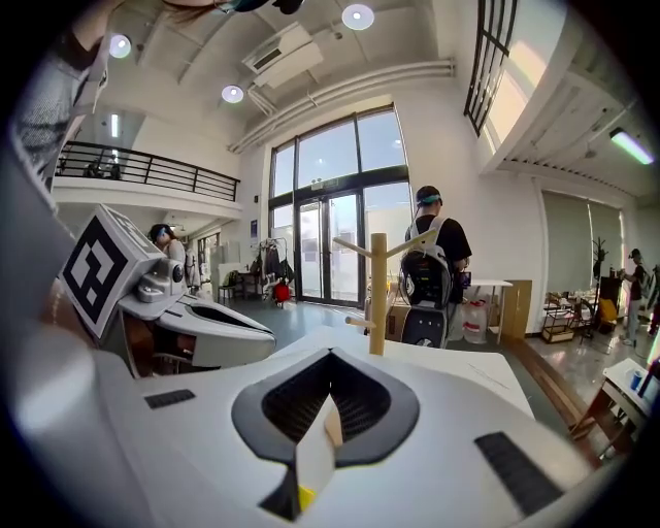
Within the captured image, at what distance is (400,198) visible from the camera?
2598 mm

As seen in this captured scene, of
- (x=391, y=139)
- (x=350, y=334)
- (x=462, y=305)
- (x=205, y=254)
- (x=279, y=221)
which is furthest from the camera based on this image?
(x=205, y=254)

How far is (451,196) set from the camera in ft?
6.504

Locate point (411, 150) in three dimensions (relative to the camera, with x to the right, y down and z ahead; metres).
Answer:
(1.418, -2.068, 2.190)

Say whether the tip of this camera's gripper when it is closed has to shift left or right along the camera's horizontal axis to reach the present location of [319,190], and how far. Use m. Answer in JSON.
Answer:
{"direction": "left", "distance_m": 0.270}

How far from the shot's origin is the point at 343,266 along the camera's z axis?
313.9cm

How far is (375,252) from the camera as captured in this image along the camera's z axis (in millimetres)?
196

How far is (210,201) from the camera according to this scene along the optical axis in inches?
132.39

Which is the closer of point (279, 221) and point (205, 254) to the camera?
point (279, 221)

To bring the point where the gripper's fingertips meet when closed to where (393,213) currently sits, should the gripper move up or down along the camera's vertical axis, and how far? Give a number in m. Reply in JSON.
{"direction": "up", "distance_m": 1.029}

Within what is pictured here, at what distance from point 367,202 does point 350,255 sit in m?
1.099

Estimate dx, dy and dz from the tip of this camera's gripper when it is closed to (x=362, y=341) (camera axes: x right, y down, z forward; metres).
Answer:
(0.121, 0.225, 0.434)

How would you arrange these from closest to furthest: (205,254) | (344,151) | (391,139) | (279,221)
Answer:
(391,139), (344,151), (279,221), (205,254)

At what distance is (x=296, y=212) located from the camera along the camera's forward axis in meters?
3.514

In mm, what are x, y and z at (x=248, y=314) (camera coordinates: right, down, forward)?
(-1688, 952, 2856)

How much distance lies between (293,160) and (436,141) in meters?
3.318

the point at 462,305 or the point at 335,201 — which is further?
the point at 335,201

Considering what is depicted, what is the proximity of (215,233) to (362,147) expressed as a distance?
5708 millimetres

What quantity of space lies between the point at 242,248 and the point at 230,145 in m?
3.422

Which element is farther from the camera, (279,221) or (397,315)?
(279,221)

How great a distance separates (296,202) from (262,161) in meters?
1.840

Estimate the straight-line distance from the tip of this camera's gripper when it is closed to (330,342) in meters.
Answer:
0.493

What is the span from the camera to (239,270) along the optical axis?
3.987 m

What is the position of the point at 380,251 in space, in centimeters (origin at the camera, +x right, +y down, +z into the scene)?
(6.2, -2.0, 19.4)

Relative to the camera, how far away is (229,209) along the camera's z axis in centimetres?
389.0

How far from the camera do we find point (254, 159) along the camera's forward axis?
3860mm

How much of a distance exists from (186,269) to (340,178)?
310.7 cm
